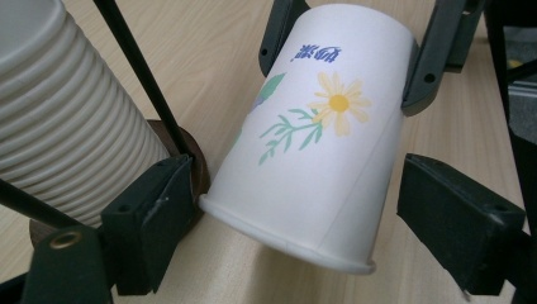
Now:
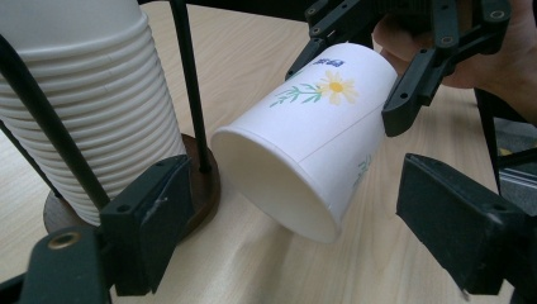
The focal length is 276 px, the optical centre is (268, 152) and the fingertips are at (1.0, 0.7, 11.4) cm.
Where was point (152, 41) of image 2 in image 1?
[79, 32]
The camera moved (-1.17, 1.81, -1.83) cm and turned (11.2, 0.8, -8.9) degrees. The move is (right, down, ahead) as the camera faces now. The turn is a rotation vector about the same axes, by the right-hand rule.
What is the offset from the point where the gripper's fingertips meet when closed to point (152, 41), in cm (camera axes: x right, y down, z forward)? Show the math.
Same point in image 1: (79, 32)
Lens distortion: small
Without the rotation = (79, 32) rotated by (-11.2, -0.8, 8.9) degrees = (103, 65)
Disparity in x = 103 − 152 = -49 px
Pixels from centre = 103 − 268 = -165 px
Depth = (focal length × move right − pixels from centre × move ahead) / disparity = (276 × (-1.17) − (-165) × (-1.83)) / (-49) = (-322.92 − 301.95) / (-49) = -624.87 / (-49) = 12.8 cm
Right of the camera = (x − centre x) × depth / focal length = (152 − 268) × 12.8 / 276 = -5.4 cm
Down from the camera = (y − centre y) × depth / focal length = (41 − 152) × 12.8 / 276 = -5.1 cm
Offset = (right, down, depth) − fingertips = (-5.4, -5.1, 12.8) − (1.0, 0.7, 11.4) = (-6.4, -5.8, 1.4) cm
Would the fingertips close on that exact spot? no
